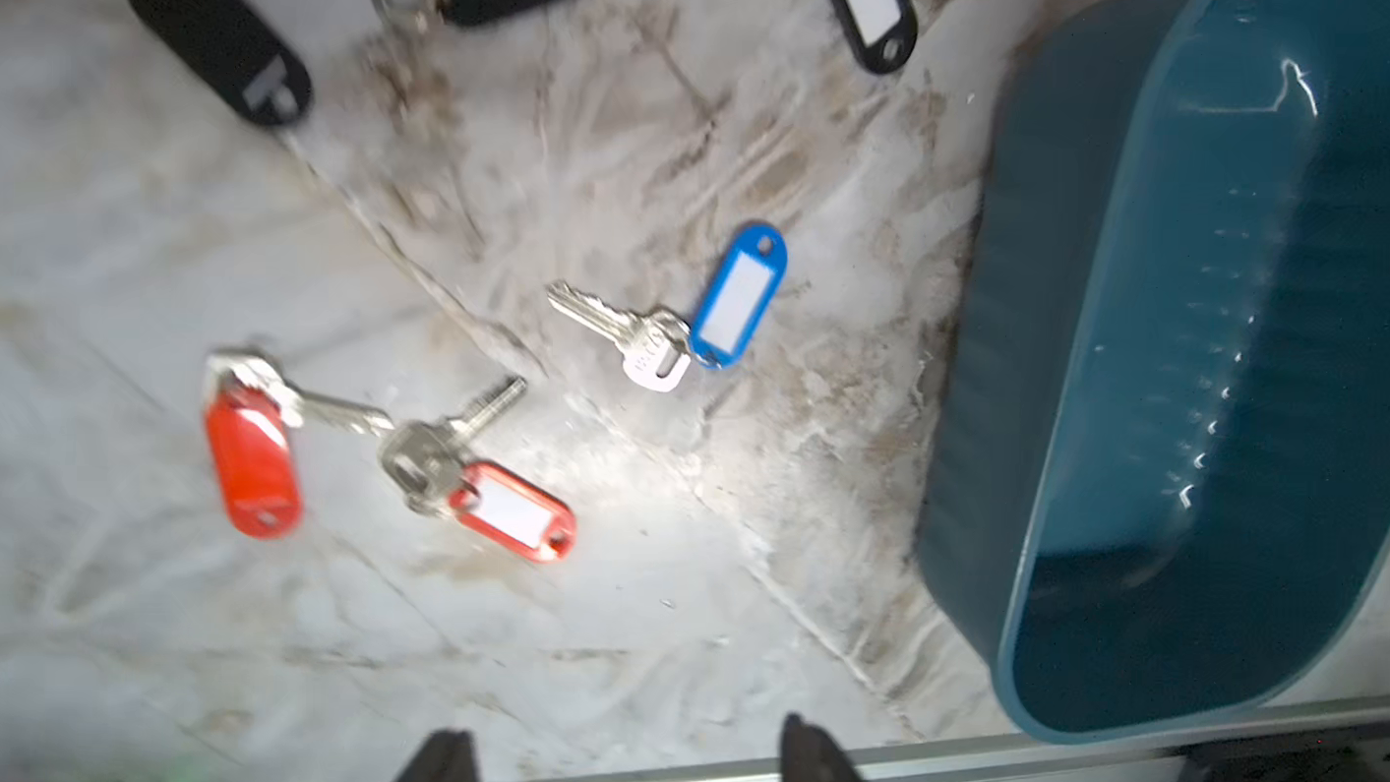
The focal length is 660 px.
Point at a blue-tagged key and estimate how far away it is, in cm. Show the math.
Location: (752, 270)
Endpoints: (703, 364), (773, 228)
Apparent size = sqrt((773 - 703)**2 + (364 - 228)**2) = 153 px
Real size ~ 4.9 cm
Distance = focal length * real size / apparent size = 660 * 4.9 / 153 = 21.1 cm
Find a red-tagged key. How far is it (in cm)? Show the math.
Location: (502, 508)
Endpoints: (462, 485), (572, 544)
Apparent size = sqrt((572 - 462)**2 + (544 - 485)**2) = 125 px
Real size ~ 4.5 cm
Distance = focal length * real size / apparent size = 660 * 4.5 / 125 = 23.8 cm
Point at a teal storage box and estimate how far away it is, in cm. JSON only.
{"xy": [1283, 135], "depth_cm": 24.9}
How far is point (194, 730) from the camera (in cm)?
23.4
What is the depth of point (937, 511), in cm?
25.8
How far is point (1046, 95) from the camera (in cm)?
20.4
